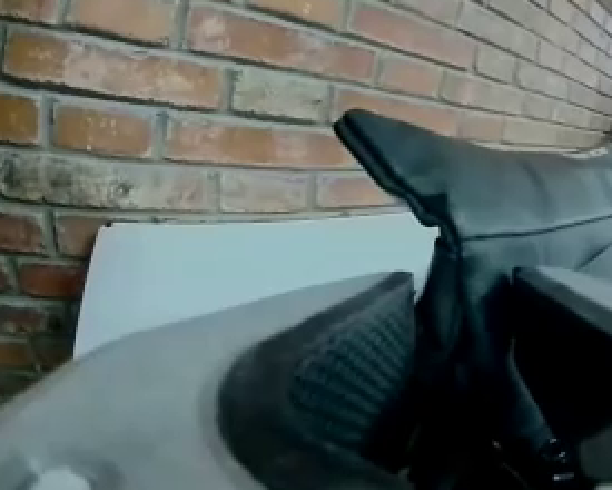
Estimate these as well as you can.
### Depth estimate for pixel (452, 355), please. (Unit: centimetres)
It's roughly 10.8 centimetres from the lens.

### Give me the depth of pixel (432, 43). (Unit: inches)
15.6 inches.

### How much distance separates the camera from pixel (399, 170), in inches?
It's roughly 4.2 inches from the lens.

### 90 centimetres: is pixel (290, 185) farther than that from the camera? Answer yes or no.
No

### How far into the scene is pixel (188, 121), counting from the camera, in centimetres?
36.9 centimetres.

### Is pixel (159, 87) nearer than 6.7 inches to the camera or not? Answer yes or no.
No

